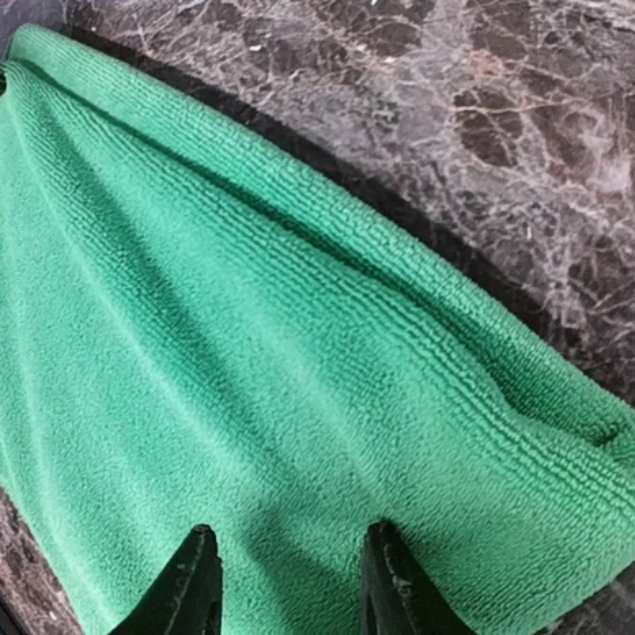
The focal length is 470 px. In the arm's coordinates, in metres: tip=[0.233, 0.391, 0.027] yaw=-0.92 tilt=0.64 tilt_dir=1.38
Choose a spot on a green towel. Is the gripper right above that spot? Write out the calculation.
Green towel: at (188, 336)
Where the gripper would land: (300, 537)
Error right in the image ≈ -0.029 m
Error up in the image ≈ 0.046 m
Image right, in the arm's axes = (cos(yaw), sin(yaw)) = (cos(-0.92), sin(-0.92)) = (0.606, -0.796)
Image up, in the arm's axes = (-sin(yaw), cos(yaw)) = (0.796, 0.606)
Move = error right × image right + error up × image up = -0.029 × (0.606, -0.796) + 0.046 × (0.796, 0.606) = (0.019, 0.051) m
New position = tip + move = (0.233, 0.391) + (0.019, 0.051) = (0.252, 0.442) m
Length of the move = √(0.019² + 0.051²) = 0.054 m
Lined up (within 0.02 m)? 0.054 ≥ 0.02, so no
